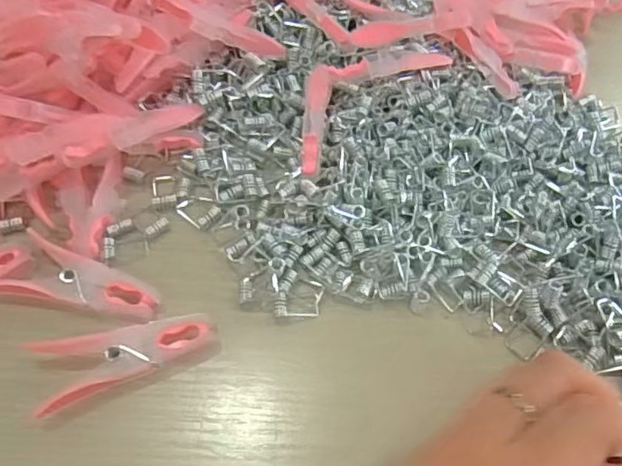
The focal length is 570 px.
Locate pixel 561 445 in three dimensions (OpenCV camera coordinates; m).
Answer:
(0.070, 0.060, 0.151)

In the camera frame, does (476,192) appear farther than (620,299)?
Yes

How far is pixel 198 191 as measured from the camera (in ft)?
1.106

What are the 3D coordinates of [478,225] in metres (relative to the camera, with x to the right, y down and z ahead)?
(0.091, -0.004, 0.300)

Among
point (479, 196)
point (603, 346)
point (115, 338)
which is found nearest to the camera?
point (603, 346)

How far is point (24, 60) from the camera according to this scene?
0.328 m

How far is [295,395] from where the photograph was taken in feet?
0.871

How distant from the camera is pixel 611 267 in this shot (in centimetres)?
27.3

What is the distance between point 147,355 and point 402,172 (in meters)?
0.161

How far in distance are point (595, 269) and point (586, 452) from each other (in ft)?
0.497

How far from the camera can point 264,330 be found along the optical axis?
0.287 metres

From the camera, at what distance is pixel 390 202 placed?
306 mm

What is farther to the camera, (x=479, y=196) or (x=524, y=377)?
(x=479, y=196)

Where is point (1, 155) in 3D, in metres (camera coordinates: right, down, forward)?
(-0.156, -0.039, 0.322)

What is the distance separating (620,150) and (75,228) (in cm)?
30.9

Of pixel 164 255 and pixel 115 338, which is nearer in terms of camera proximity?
pixel 115 338

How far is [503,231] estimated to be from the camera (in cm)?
29.6

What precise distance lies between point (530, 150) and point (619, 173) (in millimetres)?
53

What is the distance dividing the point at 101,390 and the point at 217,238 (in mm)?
93

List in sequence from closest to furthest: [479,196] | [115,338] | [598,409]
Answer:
[598,409], [115,338], [479,196]

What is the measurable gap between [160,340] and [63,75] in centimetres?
15.8

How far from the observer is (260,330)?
0.288 meters

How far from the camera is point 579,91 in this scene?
1.158 ft
